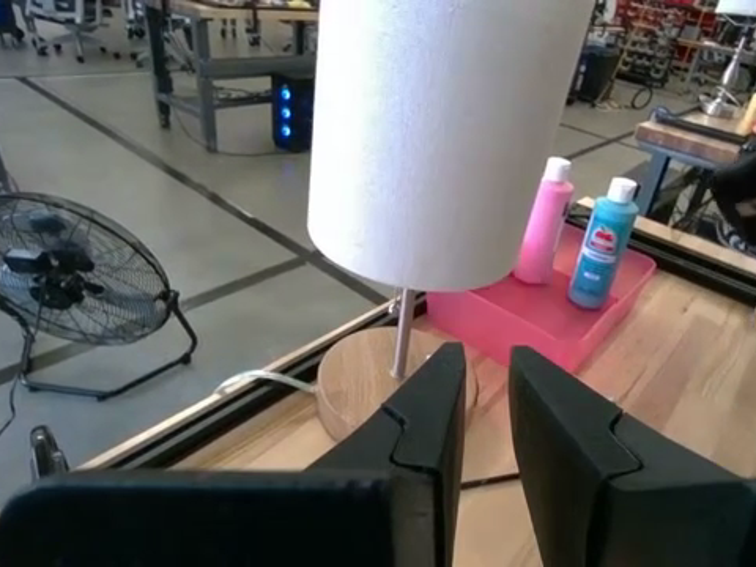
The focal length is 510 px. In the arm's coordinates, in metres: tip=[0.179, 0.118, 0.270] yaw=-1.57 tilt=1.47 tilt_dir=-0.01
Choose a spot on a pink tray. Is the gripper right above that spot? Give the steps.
Pink tray: at (511, 325)
Going straight down, the gripper lands: below the image
Offset right in the image ≈ 0.084 m
Offset up in the image ≈ 0.349 m
Image right, in the arm's axes = (cos(yaw), sin(yaw)) = (cos(-1.57), sin(-1.57)) = (0.001, -1.000)
Image up, in the arm's axes = (-sin(yaw), cos(yaw)) = (1.000, 0.001)
Move = offset right · image right + offset up · image up = 0.084 · (0.001, -1.000) + 0.349 · (1.000, 0.001) = (0.349, -0.084) m
New position = tip + move = (0.179, 0.118) + (0.349, -0.084) = (0.528, 0.034) m
Distance to move = √(0.349² + (-0.084)²) = 0.359 m
Lined up (within 0.02 m)? 0.359 ≥ 0.02, so no
